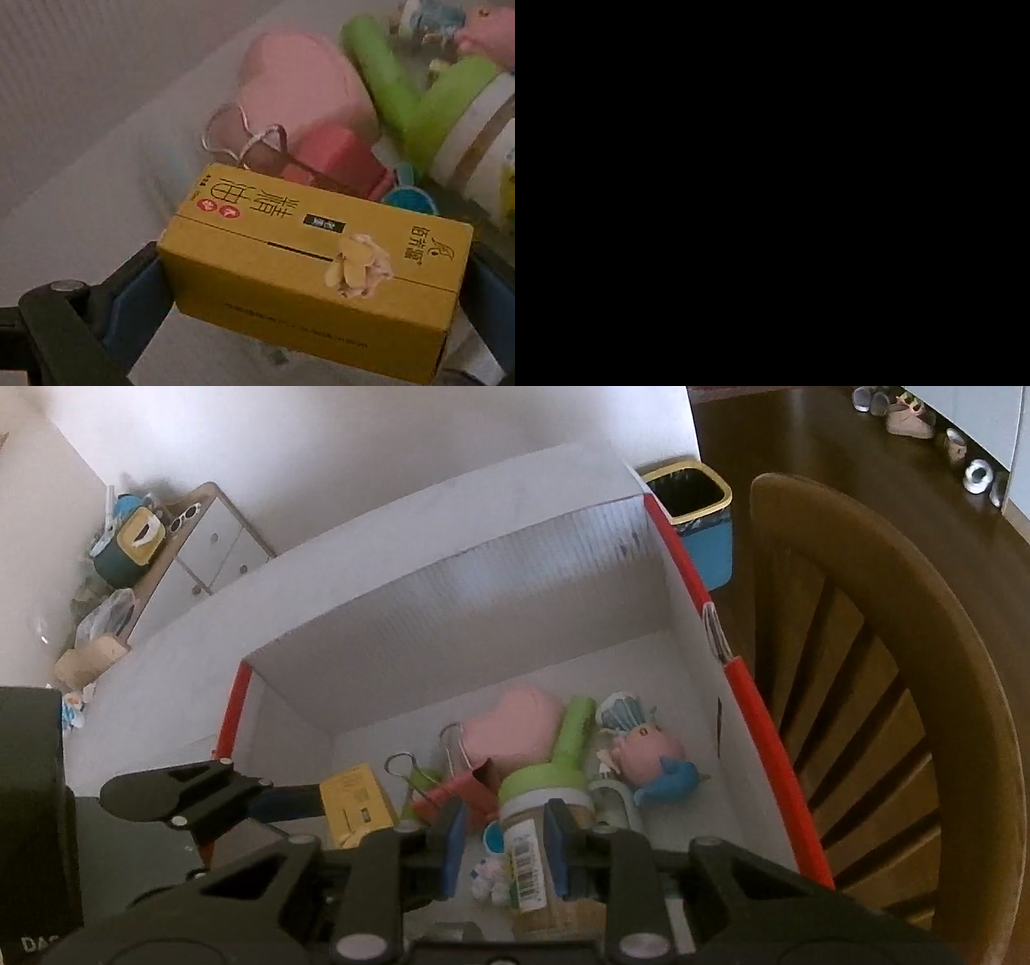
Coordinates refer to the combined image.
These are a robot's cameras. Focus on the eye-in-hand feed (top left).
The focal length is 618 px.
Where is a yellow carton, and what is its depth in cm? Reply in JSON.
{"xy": [323, 265], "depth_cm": 12.2}
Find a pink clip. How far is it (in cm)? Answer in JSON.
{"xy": [336, 155], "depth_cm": 20.2}
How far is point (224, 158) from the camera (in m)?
0.221
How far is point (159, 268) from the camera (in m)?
0.125
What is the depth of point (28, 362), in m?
0.084
